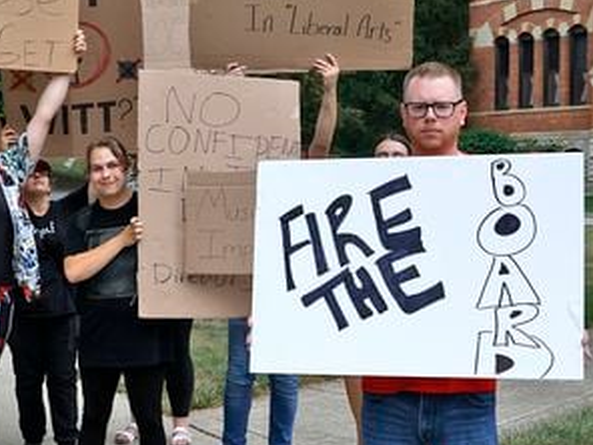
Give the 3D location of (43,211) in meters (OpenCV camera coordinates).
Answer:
(-1.35, -0.06, 5.99)

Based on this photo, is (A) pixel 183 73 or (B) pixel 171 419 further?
(B) pixel 171 419

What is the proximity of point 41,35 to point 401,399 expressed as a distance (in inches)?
97.4

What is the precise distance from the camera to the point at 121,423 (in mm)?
7074

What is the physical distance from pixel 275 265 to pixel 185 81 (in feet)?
3.86

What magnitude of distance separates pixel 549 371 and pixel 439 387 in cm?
34

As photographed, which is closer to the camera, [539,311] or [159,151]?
[539,311]

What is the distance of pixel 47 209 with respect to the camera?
5978 millimetres

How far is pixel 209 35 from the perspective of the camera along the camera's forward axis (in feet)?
16.3

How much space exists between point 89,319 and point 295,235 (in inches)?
61.6

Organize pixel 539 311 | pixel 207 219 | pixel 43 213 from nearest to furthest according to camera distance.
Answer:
pixel 539 311 < pixel 207 219 < pixel 43 213

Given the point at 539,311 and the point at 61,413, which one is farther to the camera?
the point at 61,413

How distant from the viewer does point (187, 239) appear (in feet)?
14.2

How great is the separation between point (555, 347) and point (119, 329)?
6.87ft

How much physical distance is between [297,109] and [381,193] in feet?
4.10

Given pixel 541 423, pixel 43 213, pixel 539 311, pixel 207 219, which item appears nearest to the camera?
pixel 539 311

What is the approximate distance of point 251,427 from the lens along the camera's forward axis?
7102 mm

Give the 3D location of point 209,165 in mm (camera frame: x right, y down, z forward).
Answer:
(-343, -223, 4427)

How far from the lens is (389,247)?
11.4ft

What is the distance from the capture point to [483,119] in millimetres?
36332

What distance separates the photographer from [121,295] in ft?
15.6

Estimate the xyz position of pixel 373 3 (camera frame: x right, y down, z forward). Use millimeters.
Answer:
(333, -956, 4973)

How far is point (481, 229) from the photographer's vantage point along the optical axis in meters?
3.40
